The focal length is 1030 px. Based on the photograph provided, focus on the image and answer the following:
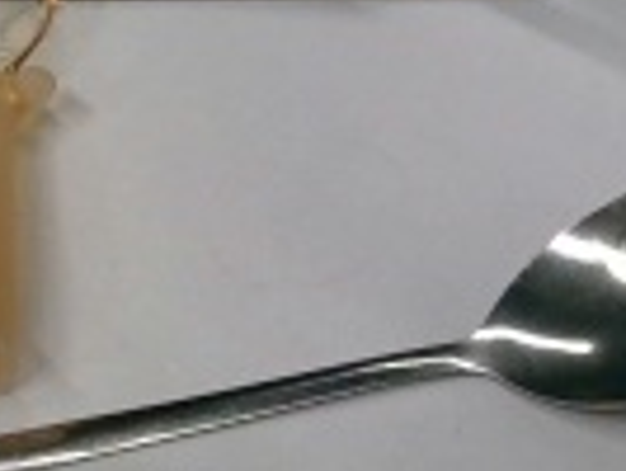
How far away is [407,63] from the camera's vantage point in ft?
0.707

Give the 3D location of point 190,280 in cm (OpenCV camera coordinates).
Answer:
(-2.2, 0.8, 18.7)

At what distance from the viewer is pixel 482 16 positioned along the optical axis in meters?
0.221

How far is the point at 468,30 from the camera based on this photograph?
0.718ft

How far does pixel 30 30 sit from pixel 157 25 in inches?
1.23

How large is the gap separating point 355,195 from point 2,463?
0.077 m

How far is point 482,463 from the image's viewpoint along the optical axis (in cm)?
15.0

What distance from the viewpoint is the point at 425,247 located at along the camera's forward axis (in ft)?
0.592

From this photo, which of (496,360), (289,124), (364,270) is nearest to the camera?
(496,360)

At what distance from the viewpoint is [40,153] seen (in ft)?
0.722

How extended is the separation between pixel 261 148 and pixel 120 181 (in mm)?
29

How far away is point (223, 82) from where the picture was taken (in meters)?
0.224

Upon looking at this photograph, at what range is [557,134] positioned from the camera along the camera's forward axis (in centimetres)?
19.3

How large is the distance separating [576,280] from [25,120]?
12.6 centimetres

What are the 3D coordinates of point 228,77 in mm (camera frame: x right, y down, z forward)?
(-18, -34, 224)

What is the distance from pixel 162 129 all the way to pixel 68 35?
0.048 meters

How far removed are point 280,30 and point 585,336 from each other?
0.113m

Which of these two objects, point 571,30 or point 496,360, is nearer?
point 496,360

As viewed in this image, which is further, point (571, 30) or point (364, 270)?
point (571, 30)

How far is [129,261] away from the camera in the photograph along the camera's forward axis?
0.193 meters

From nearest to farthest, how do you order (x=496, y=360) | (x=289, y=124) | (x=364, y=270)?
(x=496, y=360) → (x=364, y=270) → (x=289, y=124)

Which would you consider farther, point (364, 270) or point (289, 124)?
point (289, 124)

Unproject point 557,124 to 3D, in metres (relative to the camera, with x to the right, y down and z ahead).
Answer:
(0.047, -0.021, 0.195)
